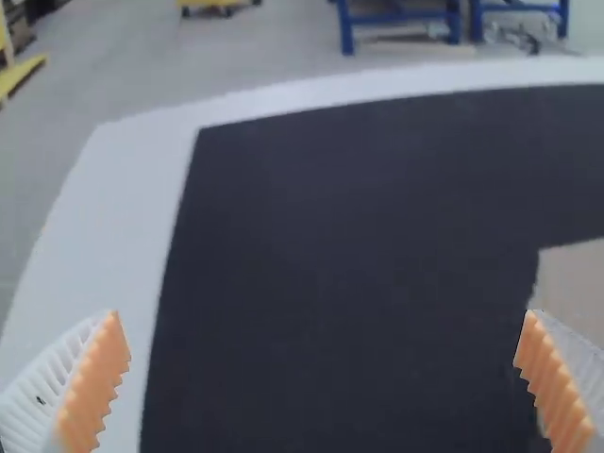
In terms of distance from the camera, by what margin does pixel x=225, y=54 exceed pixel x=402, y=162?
The depth of pixel x=225, y=54 exceeds that of pixel x=402, y=162 by 2958 mm.

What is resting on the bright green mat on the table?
The mat is black or very dark, not bright green, and the only thing that seems to be on it is a partly visible beige object at the right edge.

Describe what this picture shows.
Two ribbed gripper fingers with orange inner faces are held over a pale table with a dark mat, with a beige object at the right edge and blue and yellow equipment on the floor behind.

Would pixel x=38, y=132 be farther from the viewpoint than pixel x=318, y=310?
yes

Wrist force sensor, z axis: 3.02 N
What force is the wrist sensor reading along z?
3.02 N

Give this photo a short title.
Open gripper above a tabletop

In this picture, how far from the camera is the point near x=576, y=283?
The image puts the point near x=576, y=283 at a depth of 349 mm.

